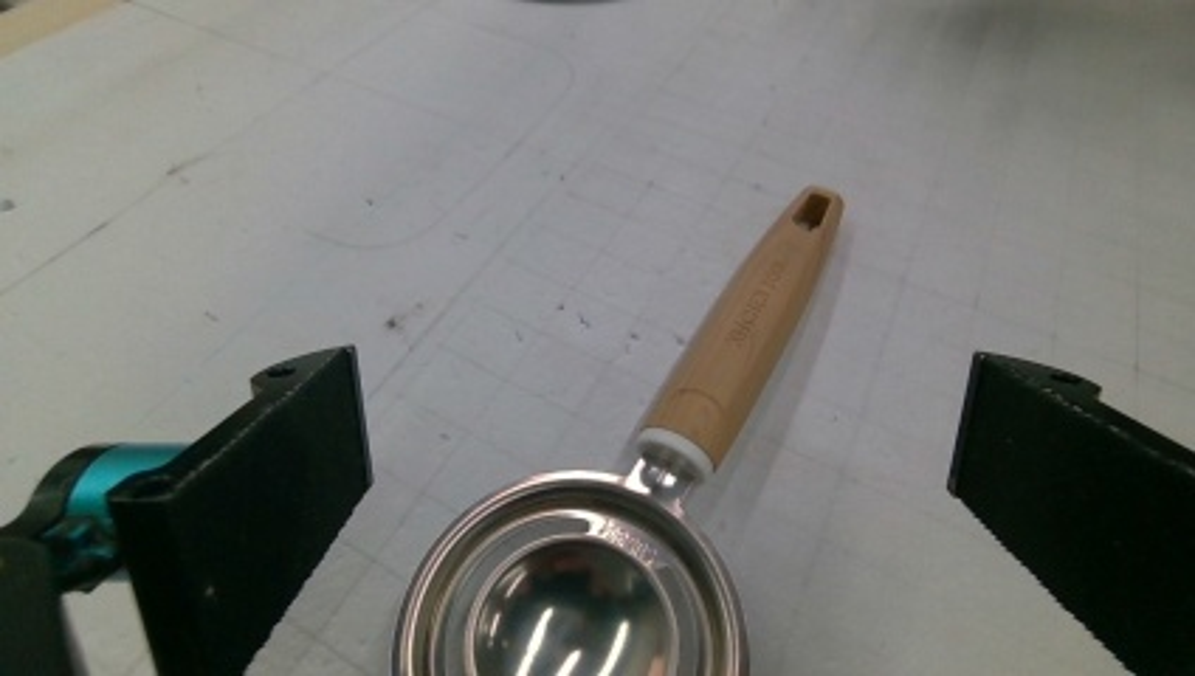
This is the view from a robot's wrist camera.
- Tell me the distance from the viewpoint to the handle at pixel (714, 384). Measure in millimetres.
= 157
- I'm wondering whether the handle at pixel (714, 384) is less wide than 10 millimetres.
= no
